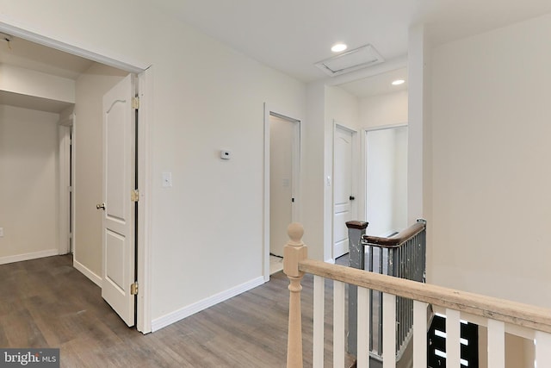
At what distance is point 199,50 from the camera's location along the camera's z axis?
2473 millimetres

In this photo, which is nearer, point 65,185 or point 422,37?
point 422,37

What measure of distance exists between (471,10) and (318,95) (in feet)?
5.85

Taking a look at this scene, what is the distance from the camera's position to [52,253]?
4207 millimetres

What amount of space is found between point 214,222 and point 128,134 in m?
1.07

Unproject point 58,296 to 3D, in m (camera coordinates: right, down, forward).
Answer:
(-2.19, 1.13, 2.77)

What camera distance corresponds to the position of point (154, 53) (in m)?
2.15

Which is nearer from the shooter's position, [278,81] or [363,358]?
[363,358]

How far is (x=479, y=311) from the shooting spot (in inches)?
32.3

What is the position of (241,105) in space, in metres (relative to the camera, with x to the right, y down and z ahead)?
(-0.36, -0.83, 2.88)

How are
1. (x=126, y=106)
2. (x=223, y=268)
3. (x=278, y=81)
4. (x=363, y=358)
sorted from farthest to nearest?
(x=278, y=81)
(x=223, y=268)
(x=126, y=106)
(x=363, y=358)

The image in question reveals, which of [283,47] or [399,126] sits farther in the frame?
[399,126]

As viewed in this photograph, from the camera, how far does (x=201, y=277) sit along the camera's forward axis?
2.51 meters

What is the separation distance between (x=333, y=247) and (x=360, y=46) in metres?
2.50

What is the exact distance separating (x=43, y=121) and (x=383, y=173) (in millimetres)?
5823

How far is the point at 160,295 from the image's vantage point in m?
2.20

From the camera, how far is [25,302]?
2602mm

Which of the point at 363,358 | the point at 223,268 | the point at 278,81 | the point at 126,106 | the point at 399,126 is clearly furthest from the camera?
the point at 399,126

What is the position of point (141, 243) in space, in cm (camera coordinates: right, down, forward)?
(-104, 46, 213)

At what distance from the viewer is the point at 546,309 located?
2.51ft

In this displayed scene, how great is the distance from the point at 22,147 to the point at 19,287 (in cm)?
208

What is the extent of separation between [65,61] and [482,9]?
4.06 m

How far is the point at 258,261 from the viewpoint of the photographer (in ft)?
10.3
